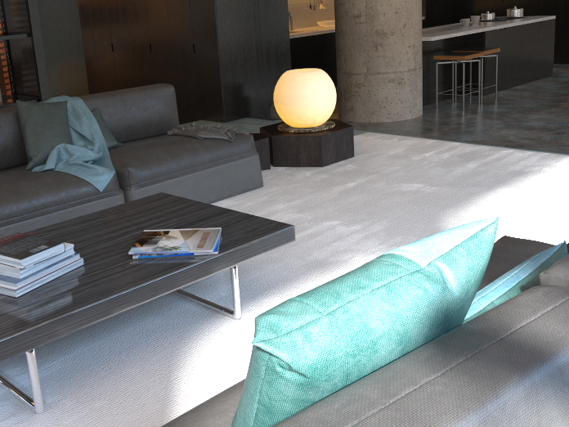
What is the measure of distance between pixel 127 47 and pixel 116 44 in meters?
0.22

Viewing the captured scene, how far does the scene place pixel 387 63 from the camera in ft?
28.8

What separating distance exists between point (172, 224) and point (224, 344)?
642mm

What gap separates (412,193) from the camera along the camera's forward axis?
4393 mm

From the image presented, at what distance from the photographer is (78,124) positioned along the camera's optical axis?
13.7 ft

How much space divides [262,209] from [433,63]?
6411 mm

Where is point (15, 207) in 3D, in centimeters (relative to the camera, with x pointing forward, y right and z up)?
(351, -133, 3)

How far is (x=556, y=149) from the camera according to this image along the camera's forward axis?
23.5 ft

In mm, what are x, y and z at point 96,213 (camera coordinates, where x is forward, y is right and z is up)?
(3273, -857, -2)

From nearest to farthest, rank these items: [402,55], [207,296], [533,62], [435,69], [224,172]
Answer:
[207,296], [224,172], [402,55], [435,69], [533,62]

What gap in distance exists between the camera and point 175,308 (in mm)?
2978

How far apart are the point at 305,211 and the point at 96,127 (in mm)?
1334

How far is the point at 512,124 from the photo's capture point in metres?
8.39

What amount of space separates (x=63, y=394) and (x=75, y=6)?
407cm

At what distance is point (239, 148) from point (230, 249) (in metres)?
1.88

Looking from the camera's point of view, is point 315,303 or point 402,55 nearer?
point 315,303

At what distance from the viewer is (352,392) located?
3.58 feet

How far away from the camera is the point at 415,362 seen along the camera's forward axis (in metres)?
1.16

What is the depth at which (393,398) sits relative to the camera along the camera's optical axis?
1.06 m

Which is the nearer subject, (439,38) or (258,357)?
(258,357)

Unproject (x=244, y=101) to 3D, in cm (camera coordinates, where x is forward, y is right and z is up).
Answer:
(723, -40, 113)

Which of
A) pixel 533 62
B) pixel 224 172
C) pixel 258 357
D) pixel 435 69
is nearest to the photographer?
pixel 258 357

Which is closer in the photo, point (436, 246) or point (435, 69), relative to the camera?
point (436, 246)
